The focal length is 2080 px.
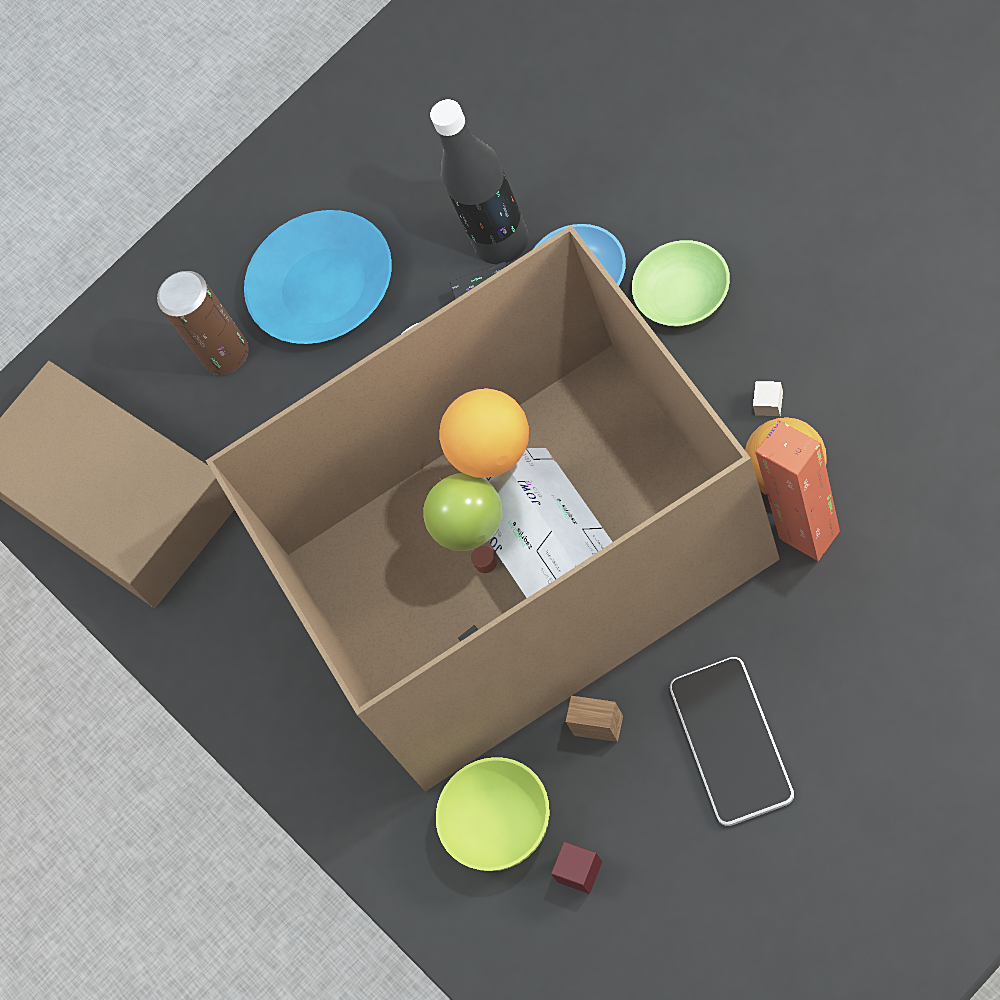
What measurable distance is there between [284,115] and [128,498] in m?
0.513

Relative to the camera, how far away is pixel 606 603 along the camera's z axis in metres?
1.845

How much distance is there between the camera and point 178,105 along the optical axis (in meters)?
3.487

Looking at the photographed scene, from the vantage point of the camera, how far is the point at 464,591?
202.8 centimetres

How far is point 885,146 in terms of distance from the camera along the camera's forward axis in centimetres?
213.3

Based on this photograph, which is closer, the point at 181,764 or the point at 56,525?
the point at 56,525

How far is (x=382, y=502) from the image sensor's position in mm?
2091

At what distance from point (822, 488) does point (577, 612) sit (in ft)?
0.816

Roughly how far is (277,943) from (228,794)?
231 millimetres

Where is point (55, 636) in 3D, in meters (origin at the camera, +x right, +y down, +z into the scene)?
(-0.665, 0.204, 3.108)

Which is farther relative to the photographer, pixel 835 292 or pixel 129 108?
pixel 129 108

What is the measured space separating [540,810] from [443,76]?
859mm

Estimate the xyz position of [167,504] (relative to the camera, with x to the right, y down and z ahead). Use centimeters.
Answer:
(-33.2, 0.4, 207.3)

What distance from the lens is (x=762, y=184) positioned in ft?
7.048

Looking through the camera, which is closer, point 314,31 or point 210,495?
point 210,495

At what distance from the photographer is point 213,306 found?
6.929 feet

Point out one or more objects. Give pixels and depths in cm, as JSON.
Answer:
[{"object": "box", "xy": [798, 489], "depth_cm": 182.0}, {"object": "block", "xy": [767, 398], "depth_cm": 201.9}]

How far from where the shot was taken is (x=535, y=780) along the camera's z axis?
6.239 feet
